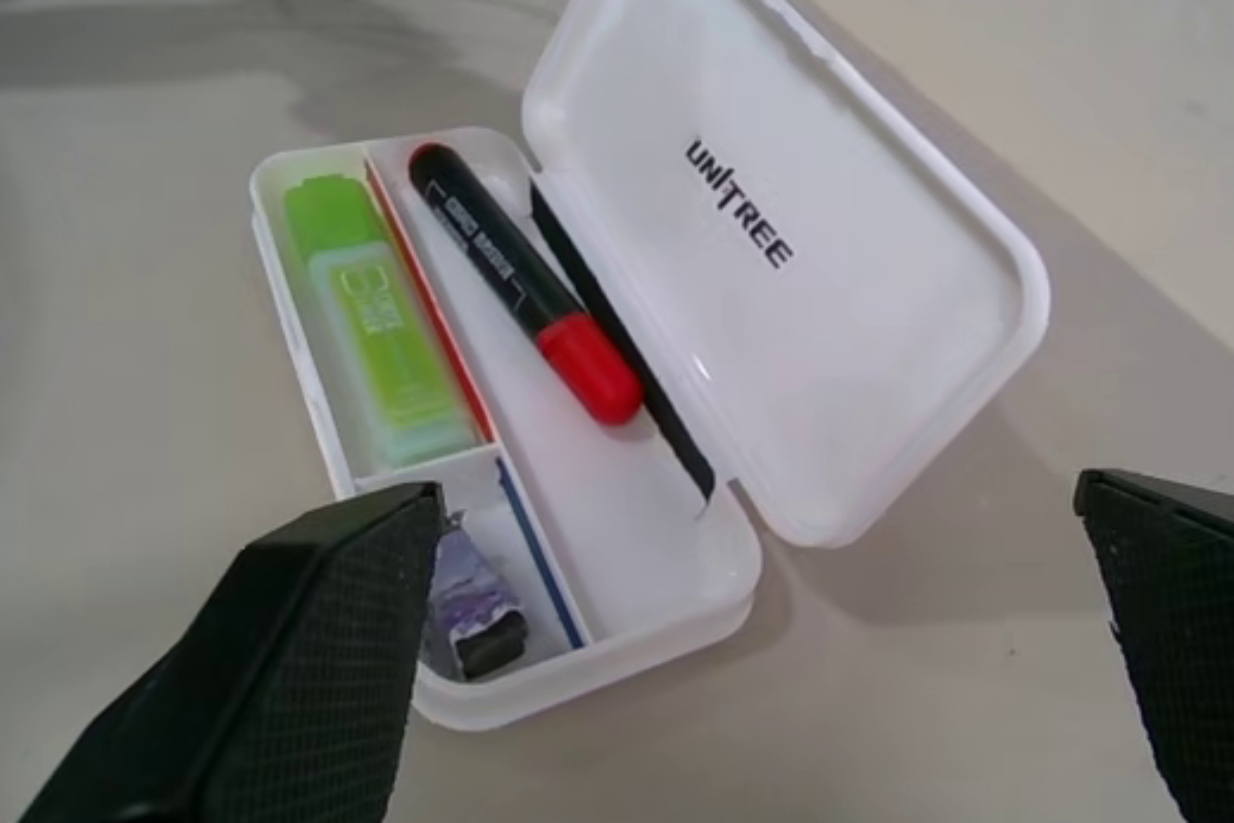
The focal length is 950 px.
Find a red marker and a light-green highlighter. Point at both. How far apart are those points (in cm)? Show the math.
Red marker: at (524, 281), depth ≈ 27.8 cm
Light-green highlighter: at (374, 319), depth ≈ 26.6 cm
Offset across the image ≈ 4.2 cm
Depth offset = 27.8 - 26.6 = 1.2 cm
Straight-line distance = √(offset across the image² + depth offset²) = √(4.2² + 1.2²) = 4.4 cm
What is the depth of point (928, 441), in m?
0.194
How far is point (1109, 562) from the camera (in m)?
0.098
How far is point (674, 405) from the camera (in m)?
0.256
